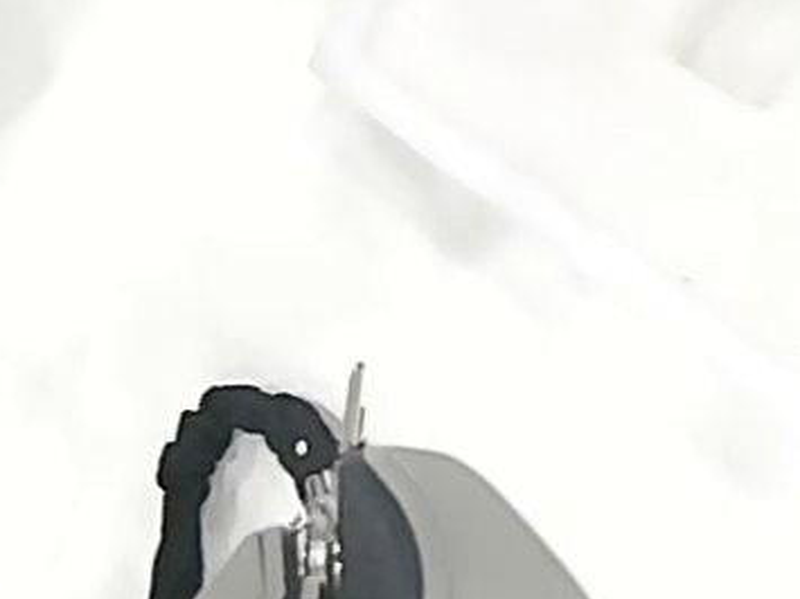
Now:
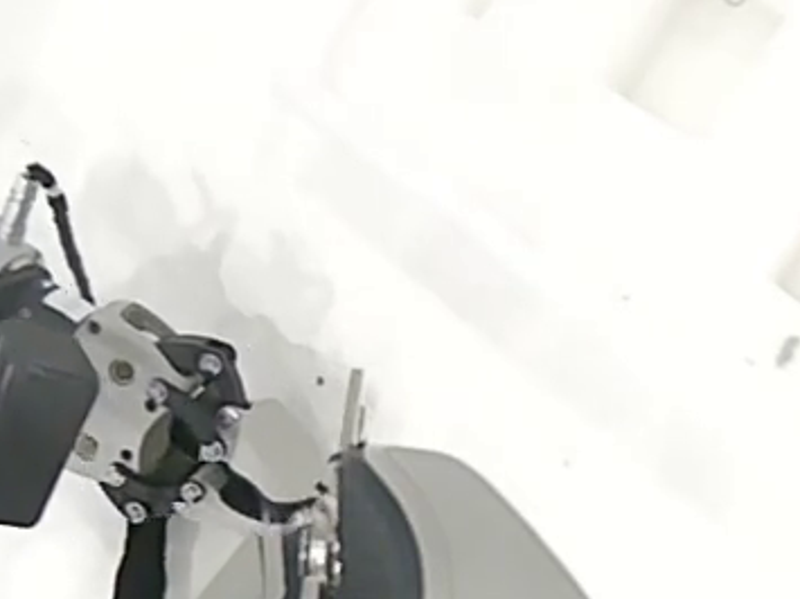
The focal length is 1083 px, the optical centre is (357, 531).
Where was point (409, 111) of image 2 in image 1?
[452, 83]
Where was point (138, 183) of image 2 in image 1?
[170, 162]
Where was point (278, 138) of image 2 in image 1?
[314, 113]
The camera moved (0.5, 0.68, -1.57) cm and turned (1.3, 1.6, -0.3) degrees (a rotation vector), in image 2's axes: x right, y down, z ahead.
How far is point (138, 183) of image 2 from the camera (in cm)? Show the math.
Same point in image 1: (170, 162)
Lens distortion: small
Corrected for the turn = (170, 162) rotated by (-1.3, -1.6, 0.3) degrees = (142, 186)
Disparity in x = 142 - 138 = 4 px, too small to triangulate
Depth ≈ 58.7 cm
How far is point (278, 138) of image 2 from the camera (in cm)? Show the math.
Same point in image 1: (314, 113)
Lens distortion: small
Corrected for the turn = (314, 113) rotated by (-1.3, -1.6, 0.3) degrees = (286, 140)
Disparity in x = 286 - 278 = 8 px, too small to triangulate
Depth ≈ 53.0 cm
